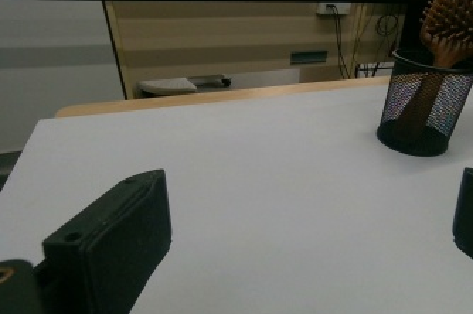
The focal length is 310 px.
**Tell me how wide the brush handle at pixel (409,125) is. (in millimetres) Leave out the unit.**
24

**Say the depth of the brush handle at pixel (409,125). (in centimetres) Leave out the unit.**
33.0

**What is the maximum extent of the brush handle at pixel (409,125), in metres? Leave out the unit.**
0.075

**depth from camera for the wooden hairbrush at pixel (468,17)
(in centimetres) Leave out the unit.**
31.6

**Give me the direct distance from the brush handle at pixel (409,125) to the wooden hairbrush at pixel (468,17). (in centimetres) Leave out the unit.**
12.4

